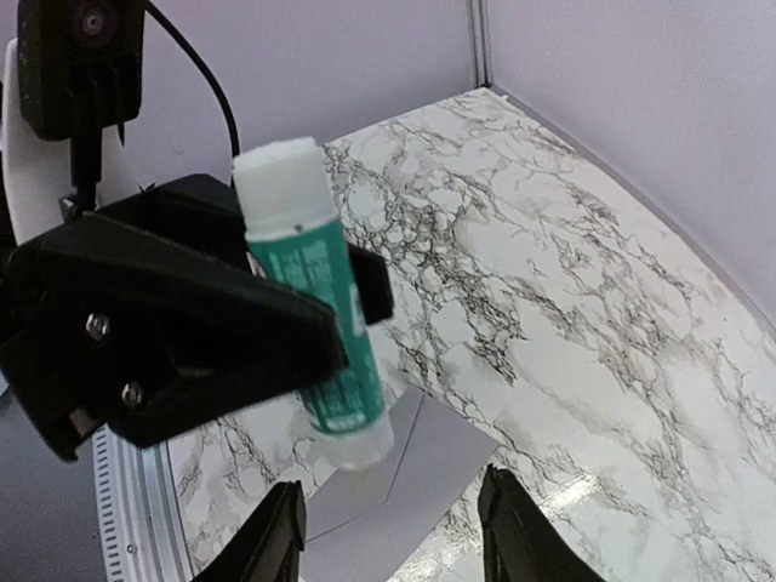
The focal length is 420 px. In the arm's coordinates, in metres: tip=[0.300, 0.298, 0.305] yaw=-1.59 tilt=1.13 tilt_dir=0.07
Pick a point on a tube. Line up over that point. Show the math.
Tube: at (318, 264)
Going straight down, the gripper lands at: (439, 550)
Error right in the image ≈ -0.003 m
Error up in the image ≈ 0.033 m
Image right, in the arm's axes = (cos(yaw), sin(yaw)) = (cos(-1.59), sin(-1.59)) = (-0.019, -1.000)
Image up, in the arm's axes = (-sin(yaw), cos(yaw)) = (1.000, -0.019)
Move = error right × image right + error up × image up = -0.003 × (-0.019, -1.000) + 0.033 × (1.000, -0.019) = (0.033, 0.002) m
Target = tip + move = (0.300, 0.298) + (0.033, 0.002) = (0.333, 0.300) m
Length of the move = √(0.033² + 0.002²) = 0.033 m
Lined up before moving (within 0.02 m)? 0.033 ≥ 0.02, so no
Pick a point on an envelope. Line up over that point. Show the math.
Envelope: at (418, 479)
Going straight down, the gripper lands at: (439, 550)
Error right in the image ≈ -0.016 m
Error up in the image ≈ 0.069 m
Image right, in the arm's axes = (cos(yaw), sin(yaw)) = (cos(-1.59), sin(-1.59)) = (-0.019, -1.000)
Image up, in the arm's axes = (-sin(yaw), cos(yaw)) = (1.000, -0.019)
Move = error right × image right + error up × image up = -0.016 × (-0.019, -1.000) + 0.069 × (1.000, -0.019) = (0.069, 0.015) m
Target = tip + move = (0.300, 0.298) + (0.069, 0.015) = (0.369, 0.313) m
Length of the move = √(0.069² + 0.015²) = 0.071 m
Lined up before moving (within 0.02 m)? 0.071 ≥ 0.02, so no
